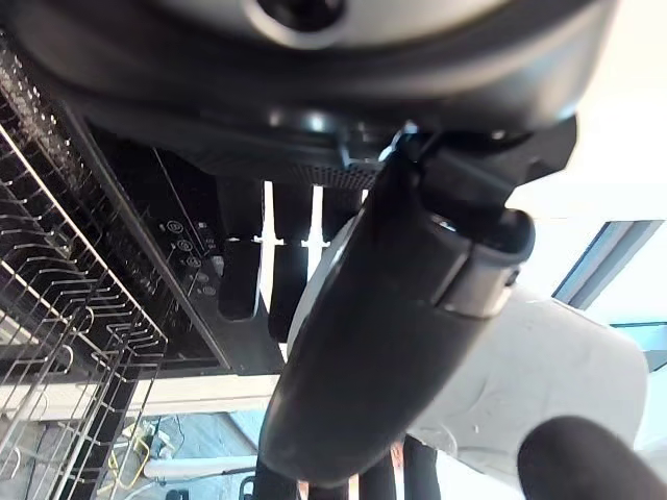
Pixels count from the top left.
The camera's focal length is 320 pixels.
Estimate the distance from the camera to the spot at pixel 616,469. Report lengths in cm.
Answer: Approximately 6.3 cm.
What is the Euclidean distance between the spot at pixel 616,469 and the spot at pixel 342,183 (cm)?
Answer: ~9.6 cm
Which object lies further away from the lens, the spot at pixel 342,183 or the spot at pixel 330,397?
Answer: The spot at pixel 342,183 is further away.
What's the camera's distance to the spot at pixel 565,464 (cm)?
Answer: Roughly 6.8 cm.
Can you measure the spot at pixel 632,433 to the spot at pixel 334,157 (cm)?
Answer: Roughly 13.4 cm in a straight line.
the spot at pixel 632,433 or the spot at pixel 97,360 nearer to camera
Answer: The spot at pixel 632,433 is nearer the lens.
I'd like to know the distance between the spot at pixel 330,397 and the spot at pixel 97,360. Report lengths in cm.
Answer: Around 64.3 cm.
